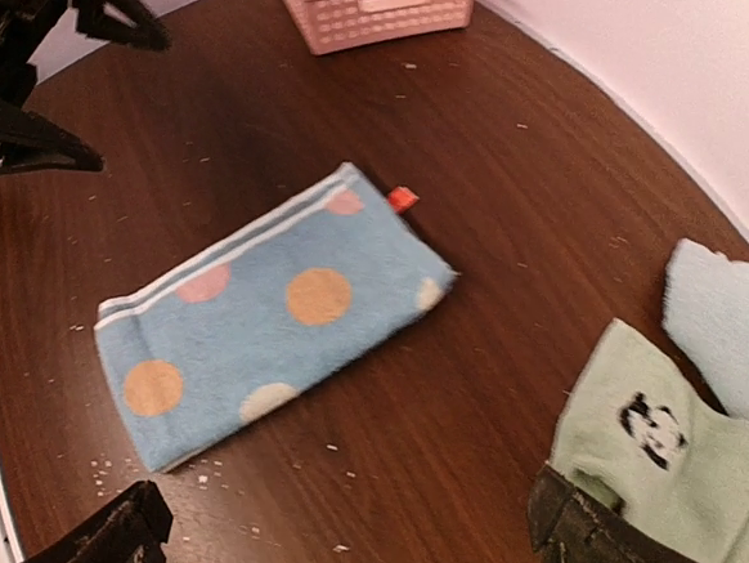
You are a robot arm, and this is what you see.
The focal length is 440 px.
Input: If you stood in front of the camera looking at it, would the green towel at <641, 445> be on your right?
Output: no
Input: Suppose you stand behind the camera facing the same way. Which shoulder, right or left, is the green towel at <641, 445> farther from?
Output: left
